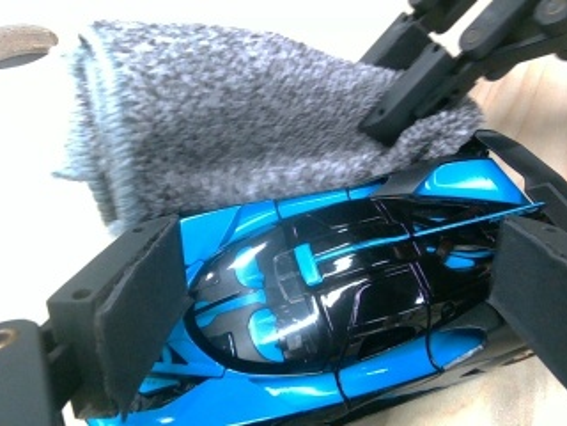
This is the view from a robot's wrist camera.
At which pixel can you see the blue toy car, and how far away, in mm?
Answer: [325, 302], 97 millimeters
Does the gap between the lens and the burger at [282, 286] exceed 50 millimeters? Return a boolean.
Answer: The camera can't see the burger from here.
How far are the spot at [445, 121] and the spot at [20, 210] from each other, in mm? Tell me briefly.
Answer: Close to 160 millimeters.
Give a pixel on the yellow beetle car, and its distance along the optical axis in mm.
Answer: I can't find the yellow beetle car in this picture.
